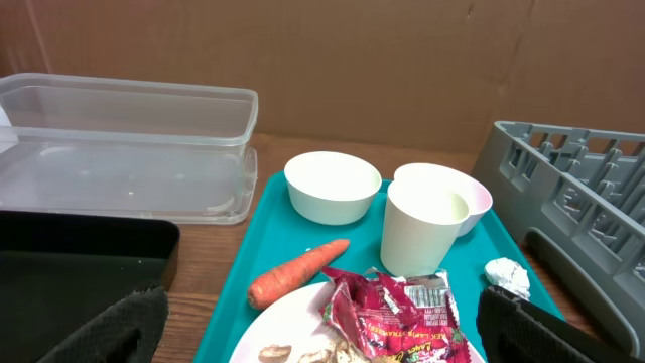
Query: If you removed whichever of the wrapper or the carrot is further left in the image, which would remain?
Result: the wrapper
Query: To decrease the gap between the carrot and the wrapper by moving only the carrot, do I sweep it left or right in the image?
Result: right
